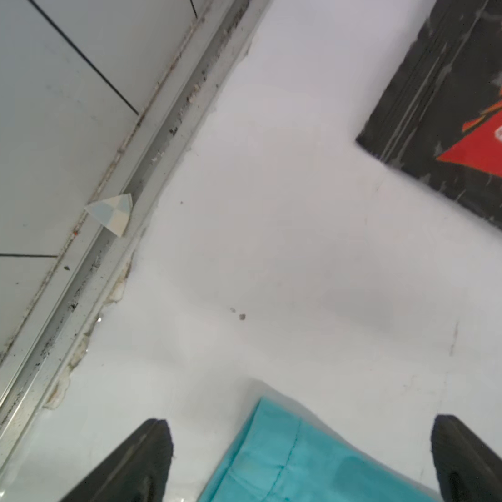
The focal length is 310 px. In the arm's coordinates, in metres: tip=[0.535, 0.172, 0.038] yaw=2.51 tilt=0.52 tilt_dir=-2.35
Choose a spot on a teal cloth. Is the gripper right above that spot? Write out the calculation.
Teal cloth: at (290, 478)
Going straight down, the gripper lands at: (282, 398)
Offset right in the image ~ 0.003 m
Offset up in the image ~ -0.028 m
Image right, in the arm's axes = (cos(yaw), sin(yaw)) = (cos(2.51), sin(2.51)) = (-0.807, 0.590)
Image up, in the arm's axes = (-sin(yaw), cos(yaw)) = (-0.590, -0.807)
Move = offset right * image right + offset up * image up = 0.003 * (-0.807, 0.590) + (-0.028) * (-0.590, -0.807) = (0.014, 0.024) m
Target = tip + move = (0.535, 0.172) + (0.014, 0.024) = (0.549, 0.196) m
Distance to move = sqrt(0.014**2 + 0.024**2) = 0.028 m
Lined up (within 0.02 m)? 0.028 >= 0.02, so no
